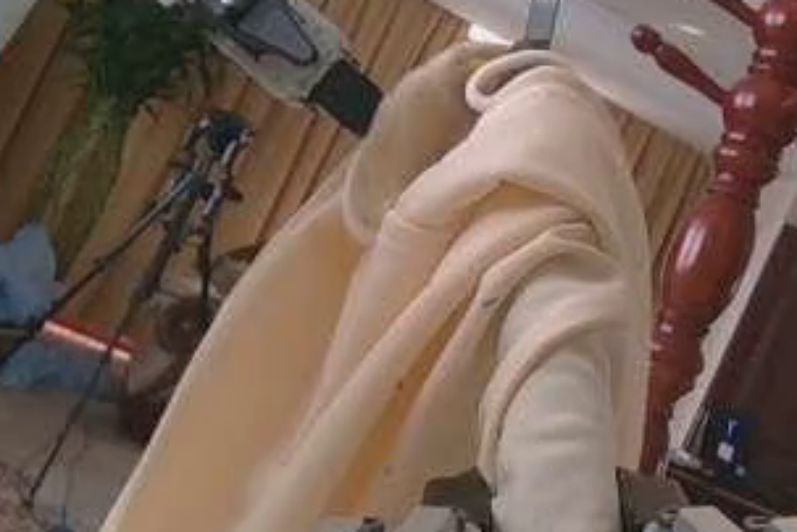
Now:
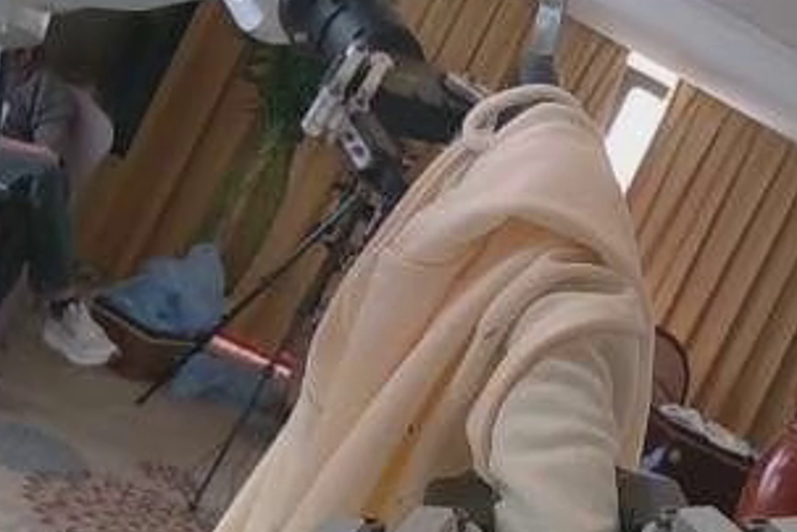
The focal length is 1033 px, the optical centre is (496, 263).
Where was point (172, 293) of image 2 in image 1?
out of view
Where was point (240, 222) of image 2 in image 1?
[70, 203]
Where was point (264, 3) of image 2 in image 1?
moved
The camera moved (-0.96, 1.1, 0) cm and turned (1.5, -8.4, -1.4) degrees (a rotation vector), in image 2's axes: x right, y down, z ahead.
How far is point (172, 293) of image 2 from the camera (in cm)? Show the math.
Match in image 1: out of view, so can't triangulate
Depth: about 393.8 cm
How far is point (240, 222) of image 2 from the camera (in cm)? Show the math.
Match in image 1: (70, 203)
Lens distortion: small
With the camera's turn undone = (70, 203) rotated by (-1.5, 8.4, 1.4) degrees = (240, 224)
Parallax in y = 224 - 222 = 2 px, too small to triangulate
Depth: about 467.7 cm
